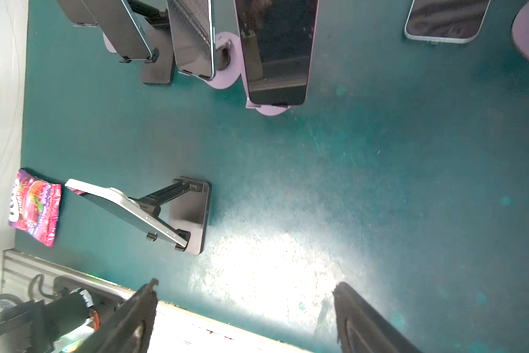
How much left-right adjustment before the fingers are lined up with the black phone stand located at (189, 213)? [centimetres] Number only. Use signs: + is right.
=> -9.1
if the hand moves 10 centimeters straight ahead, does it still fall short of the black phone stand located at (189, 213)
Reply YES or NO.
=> YES
